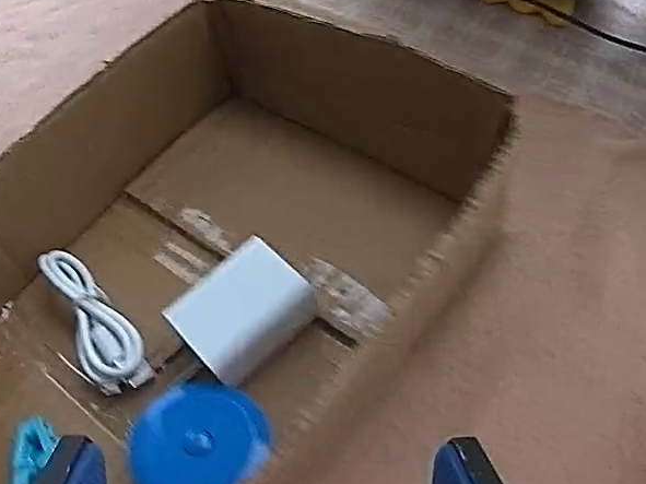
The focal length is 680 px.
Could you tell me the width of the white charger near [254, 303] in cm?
5

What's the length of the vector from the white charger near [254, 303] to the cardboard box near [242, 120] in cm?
12

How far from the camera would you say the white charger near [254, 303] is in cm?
24

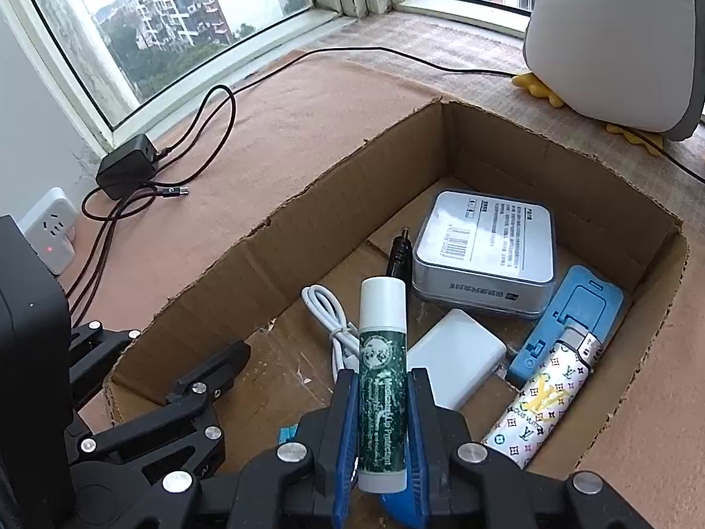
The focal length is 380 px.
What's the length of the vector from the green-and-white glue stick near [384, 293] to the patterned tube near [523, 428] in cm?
9

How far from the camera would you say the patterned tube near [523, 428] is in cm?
15

